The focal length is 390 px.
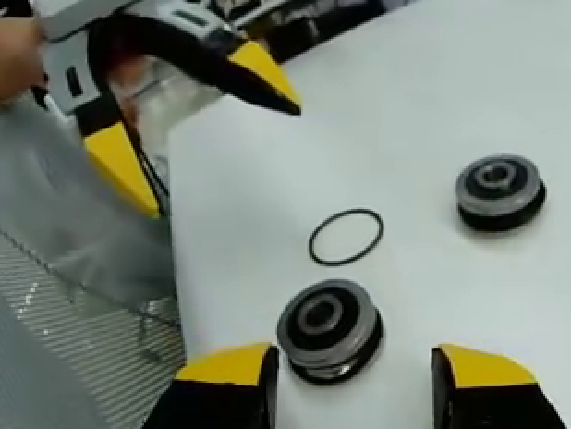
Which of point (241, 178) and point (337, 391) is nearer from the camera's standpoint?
point (337, 391)

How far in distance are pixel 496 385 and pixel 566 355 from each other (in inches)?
2.34

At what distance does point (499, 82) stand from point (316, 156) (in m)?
0.161

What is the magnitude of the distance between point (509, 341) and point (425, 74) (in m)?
0.287

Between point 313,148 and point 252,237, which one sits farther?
point 313,148

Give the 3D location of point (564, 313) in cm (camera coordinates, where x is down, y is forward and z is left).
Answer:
(4.1, 11.5, -10.0)

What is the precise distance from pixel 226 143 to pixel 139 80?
0.540 feet

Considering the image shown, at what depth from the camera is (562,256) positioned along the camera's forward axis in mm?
132

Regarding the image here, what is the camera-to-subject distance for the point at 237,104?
0.537 m

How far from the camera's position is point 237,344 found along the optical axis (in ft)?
0.610

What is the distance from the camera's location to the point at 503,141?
207 millimetres

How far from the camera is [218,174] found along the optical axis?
1.180 feet

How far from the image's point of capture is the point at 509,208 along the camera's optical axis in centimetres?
14.8

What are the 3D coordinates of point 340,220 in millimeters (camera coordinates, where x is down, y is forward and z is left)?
(4, 225, -32)

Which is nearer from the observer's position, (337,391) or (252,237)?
(337,391)

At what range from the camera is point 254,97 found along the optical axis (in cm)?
19.8

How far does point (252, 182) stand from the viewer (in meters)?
0.317

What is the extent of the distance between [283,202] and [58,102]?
0.160 metres

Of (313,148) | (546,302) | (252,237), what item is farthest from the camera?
(313,148)

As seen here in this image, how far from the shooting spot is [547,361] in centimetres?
10.6

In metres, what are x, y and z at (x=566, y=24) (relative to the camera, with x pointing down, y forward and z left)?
(-0.192, 0.293, -0.289)

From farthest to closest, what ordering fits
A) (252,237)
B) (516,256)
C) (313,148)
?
(313,148) > (252,237) > (516,256)

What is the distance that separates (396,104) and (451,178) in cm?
13.2
